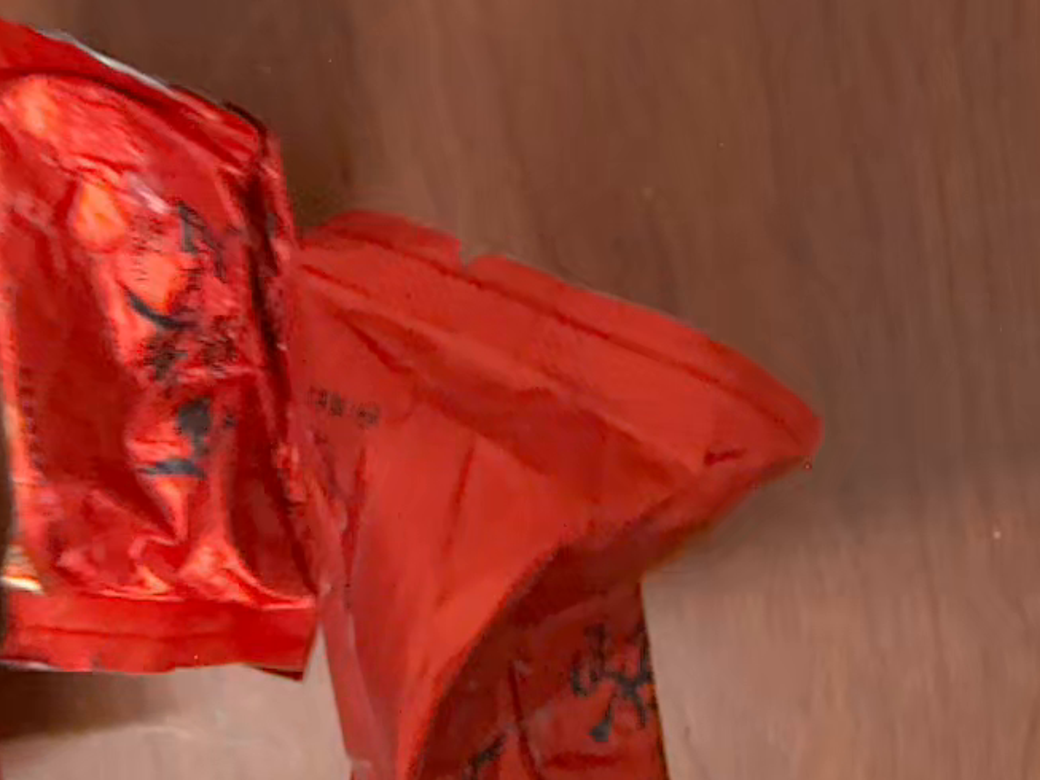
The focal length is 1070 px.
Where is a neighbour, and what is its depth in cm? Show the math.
Position in the image: (142, 365)
Edges: (112, 65), (170, 670)
Span in pixels = sqrt((170 - 112)^2 + (670 - 65)^2) = 608 px
True span ≈ 8.6 cm
Depth = focal length * true span / span in pixels = 1070 * 8.6 / 608 = 15.1 cm
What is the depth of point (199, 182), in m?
0.147
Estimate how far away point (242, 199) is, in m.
0.146
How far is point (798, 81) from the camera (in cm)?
15.6
